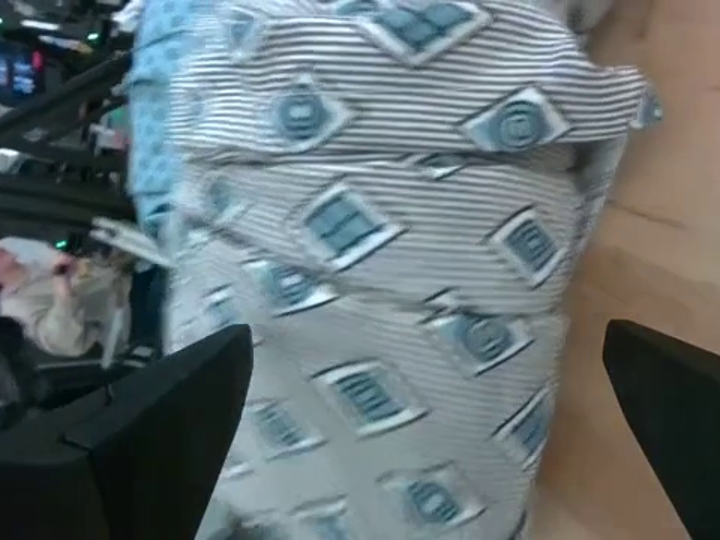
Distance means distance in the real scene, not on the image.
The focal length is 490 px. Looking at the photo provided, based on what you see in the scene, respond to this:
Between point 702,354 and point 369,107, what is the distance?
8.1 cm

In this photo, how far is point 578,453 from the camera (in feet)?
0.462

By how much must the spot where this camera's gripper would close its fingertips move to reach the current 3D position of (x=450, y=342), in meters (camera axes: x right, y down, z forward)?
(0.002, -0.001, 0.002)

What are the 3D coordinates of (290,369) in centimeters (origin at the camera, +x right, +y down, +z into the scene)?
(-1.7, 2.4, 12.2)

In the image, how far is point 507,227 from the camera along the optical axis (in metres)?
0.108

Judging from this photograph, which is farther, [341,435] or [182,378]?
[341,435]

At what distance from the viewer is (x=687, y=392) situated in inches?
3.09

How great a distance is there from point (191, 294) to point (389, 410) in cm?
6.0

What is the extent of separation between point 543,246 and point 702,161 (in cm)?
5.1

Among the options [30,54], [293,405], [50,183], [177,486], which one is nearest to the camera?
[177,486]

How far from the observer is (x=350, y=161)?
0.108 meters

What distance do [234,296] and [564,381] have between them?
101 mm

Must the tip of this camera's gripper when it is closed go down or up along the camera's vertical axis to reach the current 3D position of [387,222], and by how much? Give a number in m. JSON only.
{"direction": "up", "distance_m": 0.028}

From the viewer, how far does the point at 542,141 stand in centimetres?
10.4

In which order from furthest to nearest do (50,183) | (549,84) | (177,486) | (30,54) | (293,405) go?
(30,54), (50,183), (293,405), (549,84), (177,486)

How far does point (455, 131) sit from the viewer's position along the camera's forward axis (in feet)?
0.342

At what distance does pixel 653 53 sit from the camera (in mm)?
133

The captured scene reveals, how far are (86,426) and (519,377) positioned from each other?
90 millimetres

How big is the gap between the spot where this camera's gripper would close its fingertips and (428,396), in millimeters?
13

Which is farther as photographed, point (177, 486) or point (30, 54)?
point (30, 54)

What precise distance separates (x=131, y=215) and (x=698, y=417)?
1.623 feet

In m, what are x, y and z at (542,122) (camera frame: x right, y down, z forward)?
(0.040, -0.032, 0.104)

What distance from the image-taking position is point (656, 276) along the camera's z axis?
126 mm

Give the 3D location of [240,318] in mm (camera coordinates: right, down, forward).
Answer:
(-29, 12, 124)

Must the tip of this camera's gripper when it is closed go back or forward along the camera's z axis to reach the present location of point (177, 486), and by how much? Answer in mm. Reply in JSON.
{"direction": "back", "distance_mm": 29}

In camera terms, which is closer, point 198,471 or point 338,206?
point 198,471

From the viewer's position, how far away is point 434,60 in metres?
0.103
